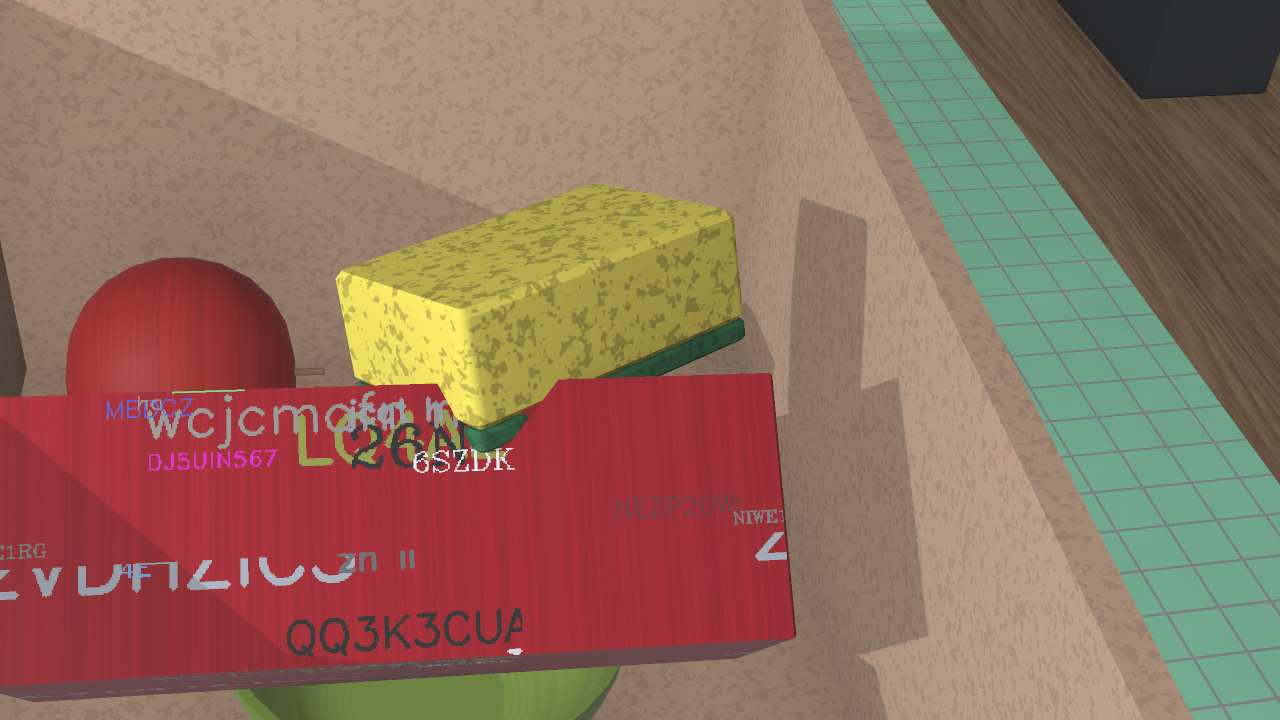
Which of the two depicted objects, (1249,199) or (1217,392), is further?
(1249,199)

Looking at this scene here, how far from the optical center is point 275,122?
58.1cm

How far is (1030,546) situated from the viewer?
1.240ft

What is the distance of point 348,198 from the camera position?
1.987ft

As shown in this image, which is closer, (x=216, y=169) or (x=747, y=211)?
(x=216, y=169)

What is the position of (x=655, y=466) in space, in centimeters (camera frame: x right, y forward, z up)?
(0.4, 42.4, -2.8)

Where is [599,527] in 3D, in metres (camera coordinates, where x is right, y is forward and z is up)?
(-0.010, 0.417, -0.043)

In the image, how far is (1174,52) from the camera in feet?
6.807

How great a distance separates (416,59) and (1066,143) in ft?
5.150

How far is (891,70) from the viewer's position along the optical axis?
0.877 metres

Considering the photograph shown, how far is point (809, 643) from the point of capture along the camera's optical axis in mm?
555

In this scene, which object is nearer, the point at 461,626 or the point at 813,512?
the point at 461,626

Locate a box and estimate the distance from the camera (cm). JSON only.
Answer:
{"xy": [384, 535], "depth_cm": 40.8}

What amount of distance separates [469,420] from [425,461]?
15mm

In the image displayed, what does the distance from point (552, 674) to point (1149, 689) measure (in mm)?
234

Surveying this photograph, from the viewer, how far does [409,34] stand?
0.567 meters

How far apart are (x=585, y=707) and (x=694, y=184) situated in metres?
0.233

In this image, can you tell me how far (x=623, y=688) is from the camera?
0.534m
